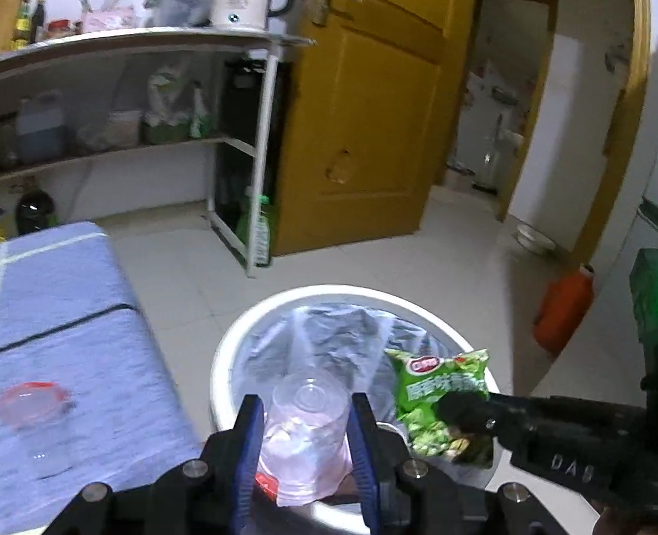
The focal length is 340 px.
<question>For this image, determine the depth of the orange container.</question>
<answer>That's 931 mm.</answer>
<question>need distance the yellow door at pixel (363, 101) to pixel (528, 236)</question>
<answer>1465 mm or so.</answer>
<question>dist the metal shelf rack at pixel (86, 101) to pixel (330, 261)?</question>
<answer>1048 mm</answer>
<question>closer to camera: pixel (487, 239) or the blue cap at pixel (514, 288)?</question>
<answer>I can't tell, because I don't see any blue cap.</answer>
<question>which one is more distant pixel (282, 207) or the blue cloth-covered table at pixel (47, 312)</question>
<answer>Probably pixel (282, 207).</answer>
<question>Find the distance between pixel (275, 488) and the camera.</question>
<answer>Looks like 105 mm.</answer>
